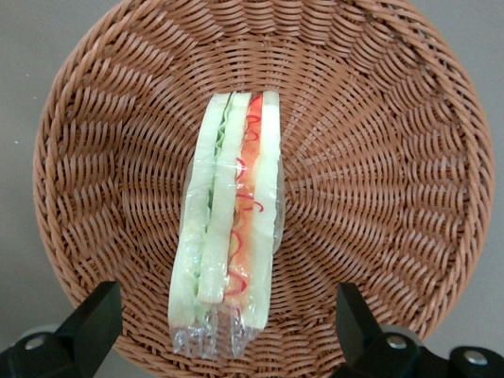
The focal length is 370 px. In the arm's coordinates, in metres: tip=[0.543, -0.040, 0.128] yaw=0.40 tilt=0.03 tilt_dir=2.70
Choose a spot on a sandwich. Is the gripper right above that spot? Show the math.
Sandwich: pixel (227, 223)
Where the gripper would land: (233, 279)
Error right in the image ≈ -0.004 m
Error up in the image ≈ 0.021 m
Image right, in the arm's axes = (cos(yaw), sin(yaw)) = (cos(0.40), sin(0.40)) = (0.921, 0.389)
Image up, in the arm's axes = (-sin(yaw), cos(yaw)) = (-0.389, 0.921)
Move = error right × image right + error up × image up = -0.004 × (0.921, 0.389) + 0.021 × (-0.389, 0.921) = (-0.012, 0.018) m
Goal = tip + move = (0.543, -0.040) + (-0.012, 0.018) = (0.531, -0.022) m
Distance to move = √((-0.012)² + 0.018²) = 0.022 m
Lined up (within 0.02 m)? 0.022 ≥ 0.02, so no
